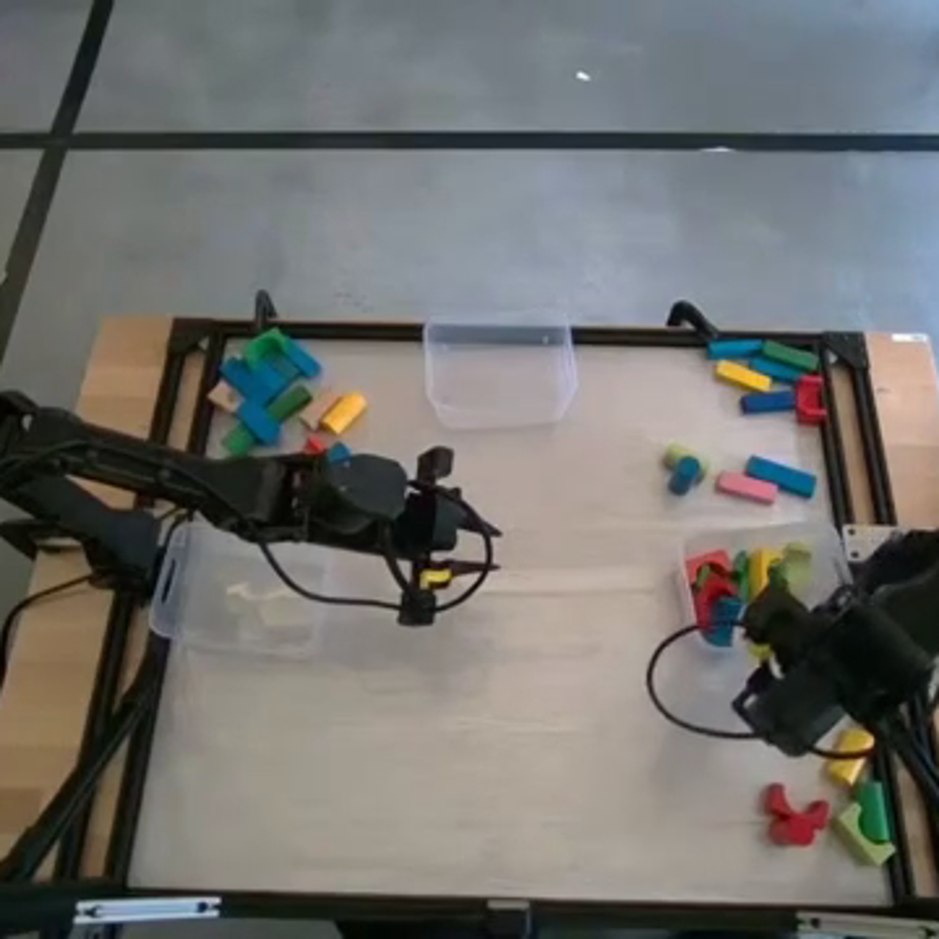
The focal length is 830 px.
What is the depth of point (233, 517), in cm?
74.1
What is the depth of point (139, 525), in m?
0.909
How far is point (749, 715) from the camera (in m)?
0.802
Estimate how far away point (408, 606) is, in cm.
81.5
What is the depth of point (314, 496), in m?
0.745
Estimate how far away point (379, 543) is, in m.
0.796
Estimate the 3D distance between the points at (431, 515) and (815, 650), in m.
0.356
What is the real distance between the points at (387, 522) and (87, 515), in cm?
31.4
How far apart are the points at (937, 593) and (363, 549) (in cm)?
50.2
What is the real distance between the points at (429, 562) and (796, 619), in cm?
36.2
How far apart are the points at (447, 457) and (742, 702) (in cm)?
37.7
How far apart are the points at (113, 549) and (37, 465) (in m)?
0.229
